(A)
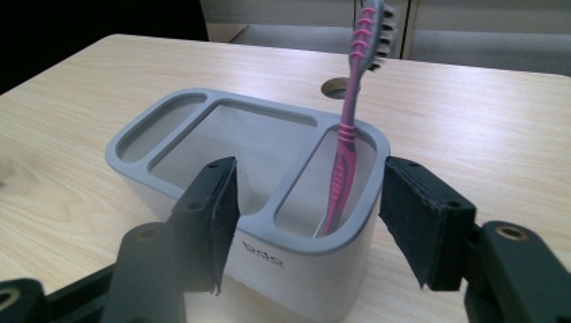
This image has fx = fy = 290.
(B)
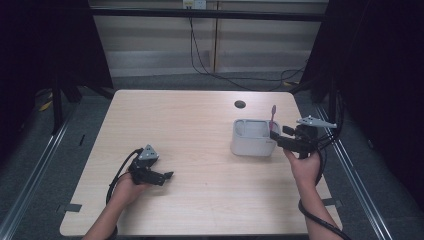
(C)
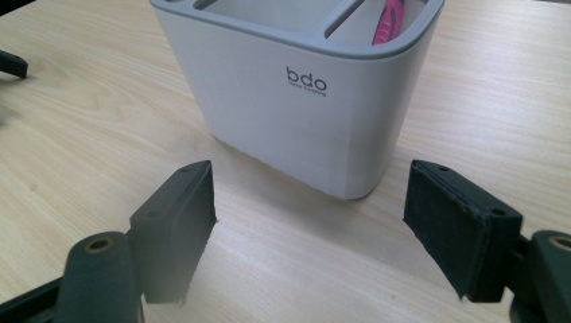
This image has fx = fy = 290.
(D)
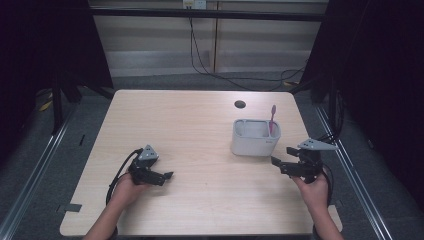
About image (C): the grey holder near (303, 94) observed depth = 13.6 centimeters
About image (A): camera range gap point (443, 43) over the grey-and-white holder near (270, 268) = 139.5 centimeters
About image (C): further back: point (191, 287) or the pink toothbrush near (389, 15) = point (191, 287)
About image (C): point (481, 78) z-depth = 26.1 centimeters
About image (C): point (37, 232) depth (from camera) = 20.5 centimeters
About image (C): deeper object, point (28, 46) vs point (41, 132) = point (28, 46)
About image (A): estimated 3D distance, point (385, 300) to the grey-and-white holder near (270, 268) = 10.2 centimeters
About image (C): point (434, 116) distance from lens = 23.8 centimeters
